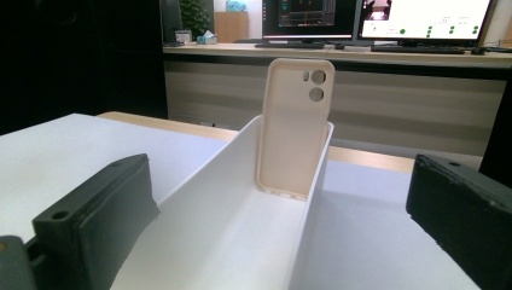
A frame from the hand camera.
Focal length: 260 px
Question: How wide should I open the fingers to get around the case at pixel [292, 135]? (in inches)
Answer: 3.3 in.

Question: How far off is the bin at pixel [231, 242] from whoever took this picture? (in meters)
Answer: 0.270 m.

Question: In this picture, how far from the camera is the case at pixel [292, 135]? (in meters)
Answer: 0.333 m.

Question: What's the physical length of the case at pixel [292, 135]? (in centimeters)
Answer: 17.1 cm.

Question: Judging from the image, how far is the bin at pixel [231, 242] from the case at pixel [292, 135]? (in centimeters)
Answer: 14.7 cm.

